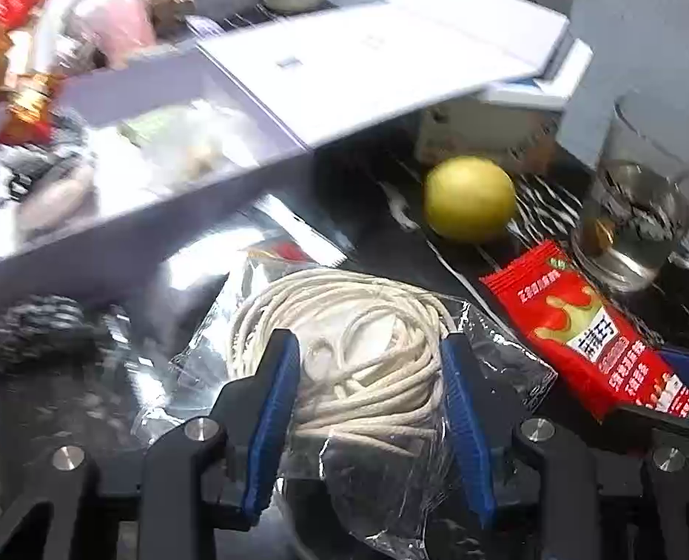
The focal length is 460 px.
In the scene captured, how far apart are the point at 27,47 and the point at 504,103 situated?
463mm

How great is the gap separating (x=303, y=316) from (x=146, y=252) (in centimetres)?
14.4

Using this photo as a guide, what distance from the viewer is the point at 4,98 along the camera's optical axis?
314mm

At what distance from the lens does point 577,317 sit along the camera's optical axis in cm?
16.8

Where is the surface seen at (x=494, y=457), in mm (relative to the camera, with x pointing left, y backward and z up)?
(-27, -76, -33)

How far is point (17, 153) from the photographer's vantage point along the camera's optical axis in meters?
0.235

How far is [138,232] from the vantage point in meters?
0.229

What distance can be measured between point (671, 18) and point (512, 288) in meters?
0.599

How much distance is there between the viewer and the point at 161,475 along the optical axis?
0.069 metres

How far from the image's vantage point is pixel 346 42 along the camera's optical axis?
0.356 metres

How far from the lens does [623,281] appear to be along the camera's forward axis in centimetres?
26.6

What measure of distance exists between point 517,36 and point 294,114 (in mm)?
224

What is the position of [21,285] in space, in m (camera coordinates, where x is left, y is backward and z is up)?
(0.176, -0.203, -0.009)

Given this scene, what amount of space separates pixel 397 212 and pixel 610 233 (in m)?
0.147

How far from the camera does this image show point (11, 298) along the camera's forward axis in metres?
0.204

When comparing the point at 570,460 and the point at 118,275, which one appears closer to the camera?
the point at 570,460

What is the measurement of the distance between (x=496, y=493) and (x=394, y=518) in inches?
2.73

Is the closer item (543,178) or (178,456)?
(178,456)

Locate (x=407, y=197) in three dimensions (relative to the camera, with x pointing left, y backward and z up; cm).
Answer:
(-4.6, -32.8, 6.0)

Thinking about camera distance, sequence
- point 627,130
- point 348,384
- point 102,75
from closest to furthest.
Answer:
point 348,384, point 627,130, point 102,75

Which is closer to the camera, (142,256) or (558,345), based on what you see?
(558,345)

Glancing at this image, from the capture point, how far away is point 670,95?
467 millimetres

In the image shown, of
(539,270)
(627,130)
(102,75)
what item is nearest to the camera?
(539,270)
